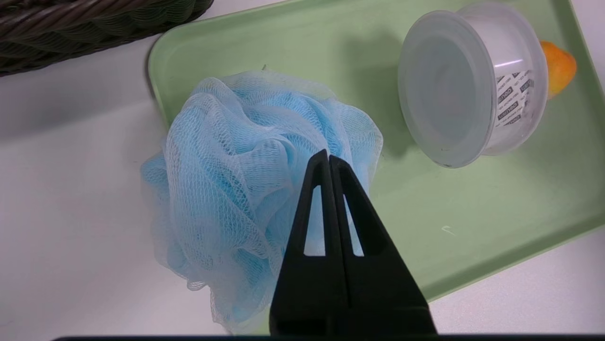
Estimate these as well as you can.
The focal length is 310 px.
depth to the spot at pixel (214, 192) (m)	0.14
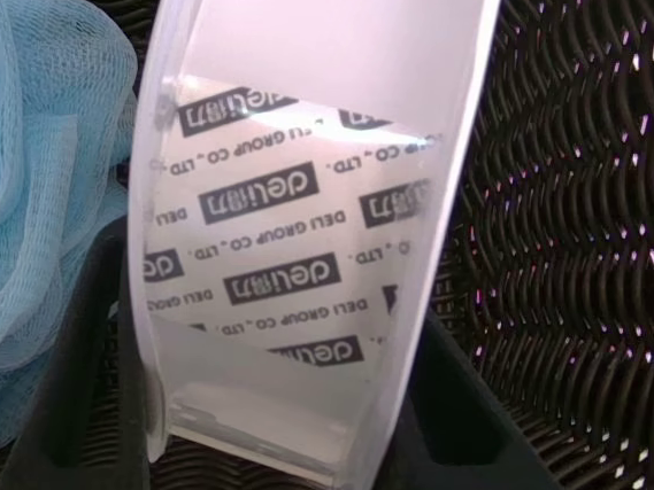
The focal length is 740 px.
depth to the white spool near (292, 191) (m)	0.08
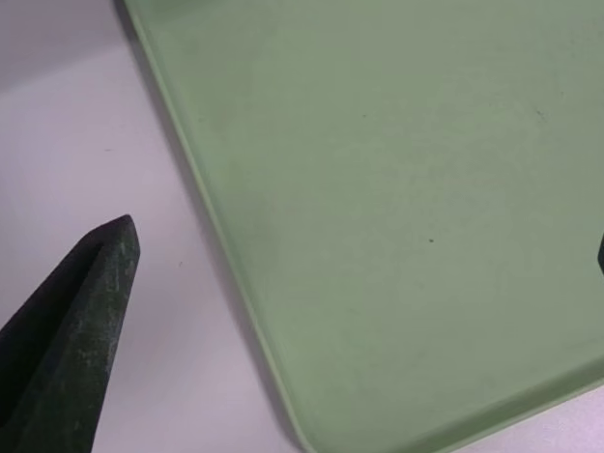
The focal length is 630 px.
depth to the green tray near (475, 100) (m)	0.29
